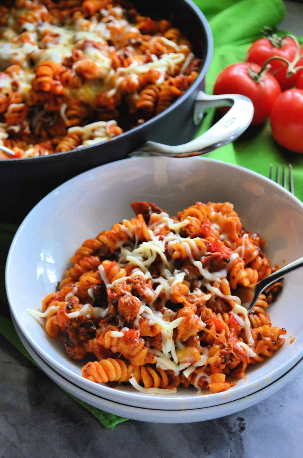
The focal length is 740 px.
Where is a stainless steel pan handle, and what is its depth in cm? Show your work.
Position in the image: (212, 134)
Edges: (129, 155), (252, 103)
Span in pixels = sqrt((252 - 129)^2 + (155 - 103)^2) = 134 px
Physical span: about 9.3 cm
Distance = focal length * physical span / span in pixels = 740 * 9.3 / 134 = 51.4 cm
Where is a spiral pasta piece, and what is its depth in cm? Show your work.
Position in the image: (106, 371)
Edges: (82, 371), (127, 371)
Span in pixels = 127 - 82 = 45 px
Physical span: about 2.6 cm
Distance = focal length * physical span / span in pixels = 740 * 2.6 / 45 = 42.8 cm
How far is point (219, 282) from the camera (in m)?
0.455
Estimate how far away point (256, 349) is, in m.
0.436
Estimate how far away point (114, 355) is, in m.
0.439
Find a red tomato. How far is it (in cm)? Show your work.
Position in the image: (249, 87)
Edges: (222, 70), (273, 102)
Span in pixels = sqrt((273 - 222)^2 + (102 - 70)^2) = 60 px
Physical span: about 5.3 cm
Distance = focal length * physical span / span in pixels = 740 * 5.3 / 60 = 65.4 cm
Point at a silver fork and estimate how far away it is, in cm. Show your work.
Position in the image: (283, 177)
Edges: (270, 164), (294, 193)
Span in pixels = sqrt((294 - 270)^2 + (193 - 164)^2) = 38 px
Physical span: about 2.9 cm
Distance = focal length * physical span / span in pixels = 740 * 2.9 / 38 = 56.5 cm
